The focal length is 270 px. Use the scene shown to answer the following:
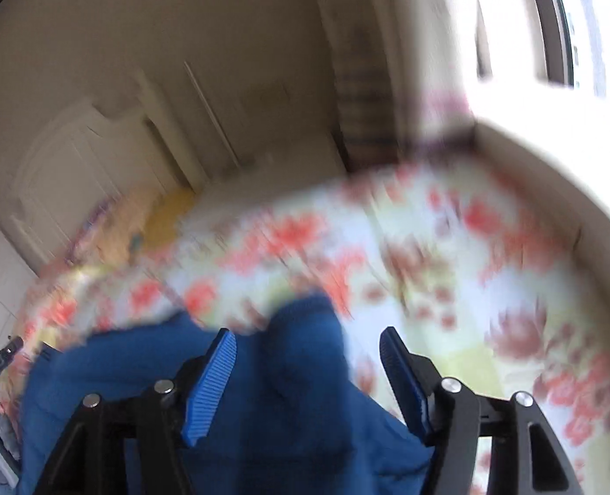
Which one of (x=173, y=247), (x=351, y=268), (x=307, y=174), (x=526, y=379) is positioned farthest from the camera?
(x=307, y=174)

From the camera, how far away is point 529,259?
191 mm

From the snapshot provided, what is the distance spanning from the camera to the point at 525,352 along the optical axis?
5.50 inches

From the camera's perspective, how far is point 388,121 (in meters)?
0.64

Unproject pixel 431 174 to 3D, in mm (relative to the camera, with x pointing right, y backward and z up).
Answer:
(173, -335, 104)

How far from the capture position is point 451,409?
5.8 cm

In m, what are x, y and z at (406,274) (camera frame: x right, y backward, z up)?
(0.093, -0.234, -0.024)

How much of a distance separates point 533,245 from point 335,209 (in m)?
0.24

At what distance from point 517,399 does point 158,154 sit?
1232mm

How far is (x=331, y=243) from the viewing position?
299 mm

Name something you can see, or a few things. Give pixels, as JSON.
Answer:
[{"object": "bright window", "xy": [593, 30]}]

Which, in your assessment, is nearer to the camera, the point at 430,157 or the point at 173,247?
the point at 430,157

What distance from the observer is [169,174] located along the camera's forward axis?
104.0cm

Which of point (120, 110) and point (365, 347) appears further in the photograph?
point (120, 110)

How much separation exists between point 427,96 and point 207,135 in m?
0.92

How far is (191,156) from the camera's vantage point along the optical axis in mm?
1001

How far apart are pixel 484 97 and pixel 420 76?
15.6 centimetres

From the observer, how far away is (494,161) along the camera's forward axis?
29.1cm
